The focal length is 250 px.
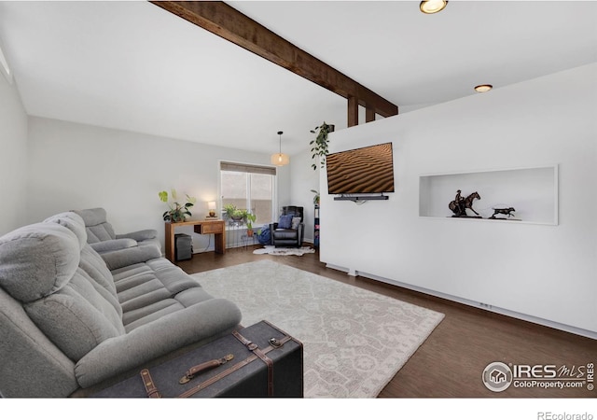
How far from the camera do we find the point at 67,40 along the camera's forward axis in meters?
2.32

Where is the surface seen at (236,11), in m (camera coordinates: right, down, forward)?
(-0.56, -1.78, 2.24)

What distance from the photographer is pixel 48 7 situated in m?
1.98

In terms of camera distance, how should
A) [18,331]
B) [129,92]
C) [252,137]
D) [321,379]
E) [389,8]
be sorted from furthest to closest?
[252,137] → [129,92] → [389,8] → [321,379] → [18,331]

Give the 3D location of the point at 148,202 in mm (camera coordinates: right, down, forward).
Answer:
(-2968, -157, 4938)

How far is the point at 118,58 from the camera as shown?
263 centimetres

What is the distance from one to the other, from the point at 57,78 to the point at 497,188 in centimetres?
526

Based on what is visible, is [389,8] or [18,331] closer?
[18,331]

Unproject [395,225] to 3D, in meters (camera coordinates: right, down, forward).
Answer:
(1.32, 0.21, 3.38)

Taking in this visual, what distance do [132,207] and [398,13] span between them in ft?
16.6

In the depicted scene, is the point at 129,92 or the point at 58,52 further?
the point at 129,92

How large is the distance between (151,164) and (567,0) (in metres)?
5.88

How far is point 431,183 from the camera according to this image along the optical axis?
3328 mm

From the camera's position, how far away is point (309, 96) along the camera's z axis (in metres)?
3.96

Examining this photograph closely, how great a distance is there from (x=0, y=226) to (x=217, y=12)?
2932 millimetres

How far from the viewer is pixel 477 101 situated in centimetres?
267

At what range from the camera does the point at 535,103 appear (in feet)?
7.71

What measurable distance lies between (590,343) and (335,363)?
2.19 m

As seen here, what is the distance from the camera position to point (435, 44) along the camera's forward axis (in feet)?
8.28

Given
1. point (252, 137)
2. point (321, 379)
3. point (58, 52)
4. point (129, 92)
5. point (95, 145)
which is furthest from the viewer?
point (252, 137)

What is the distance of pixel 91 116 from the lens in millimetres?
3967

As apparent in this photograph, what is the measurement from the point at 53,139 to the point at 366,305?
208 inches

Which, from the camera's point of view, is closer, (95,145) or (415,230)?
(415,230)
